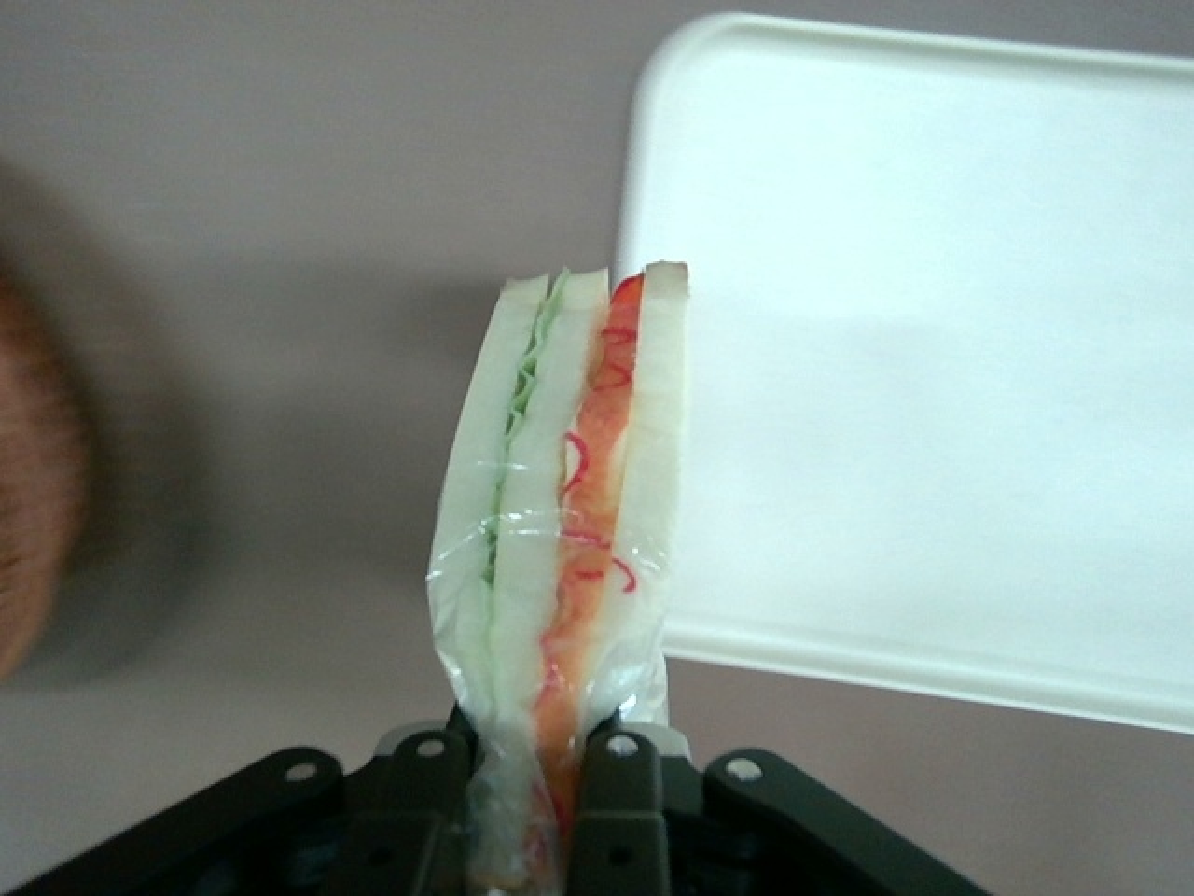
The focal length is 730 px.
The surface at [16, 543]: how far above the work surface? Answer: 0.060m
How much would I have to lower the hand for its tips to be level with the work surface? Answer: 0.170m
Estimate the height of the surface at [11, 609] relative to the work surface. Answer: 0.059m
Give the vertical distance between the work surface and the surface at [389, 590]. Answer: 0.000m
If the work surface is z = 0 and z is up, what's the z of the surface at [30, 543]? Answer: 0.060m
